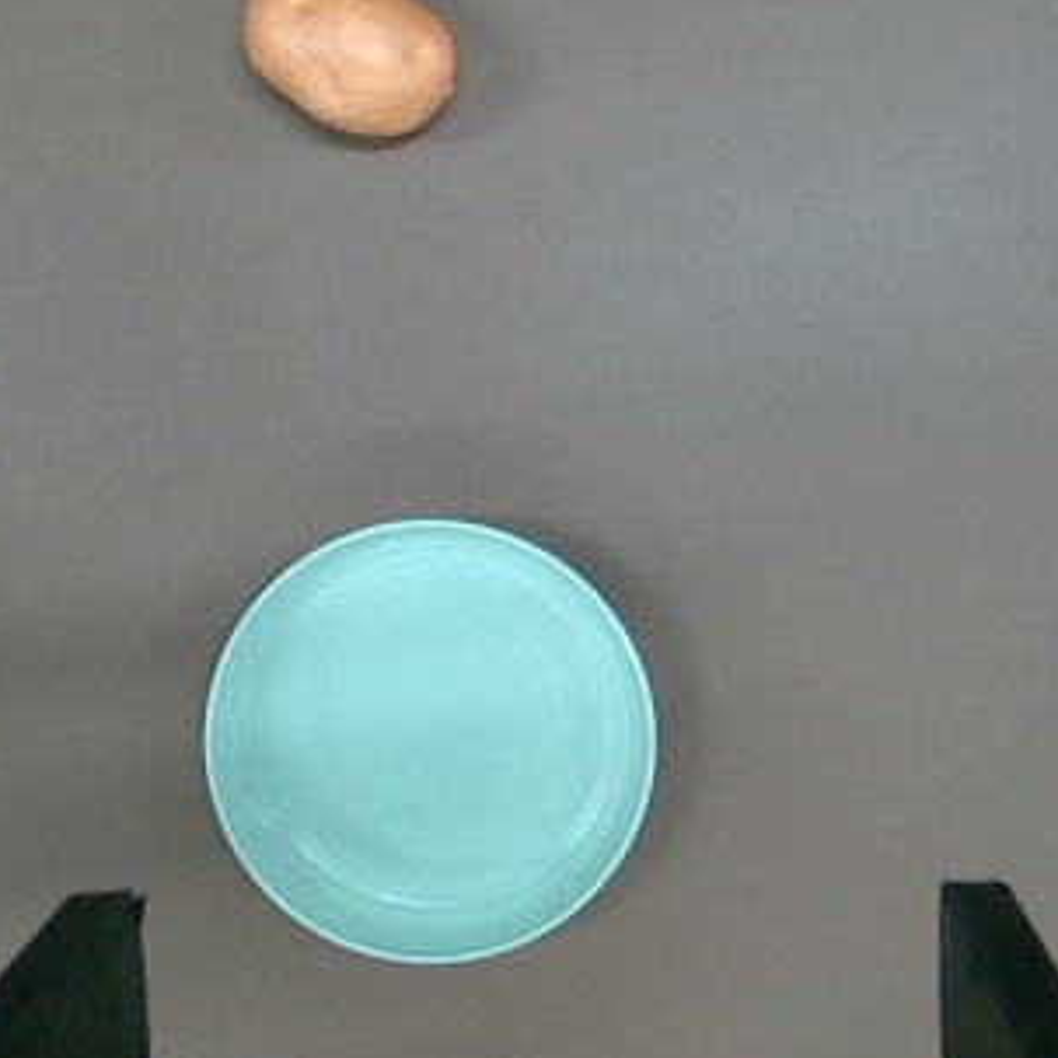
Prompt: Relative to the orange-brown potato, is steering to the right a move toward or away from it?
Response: away from

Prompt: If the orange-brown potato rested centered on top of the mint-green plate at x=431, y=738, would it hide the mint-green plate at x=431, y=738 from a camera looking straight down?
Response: no

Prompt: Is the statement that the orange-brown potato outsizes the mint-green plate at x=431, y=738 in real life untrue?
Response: yes

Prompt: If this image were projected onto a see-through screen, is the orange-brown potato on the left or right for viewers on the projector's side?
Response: left

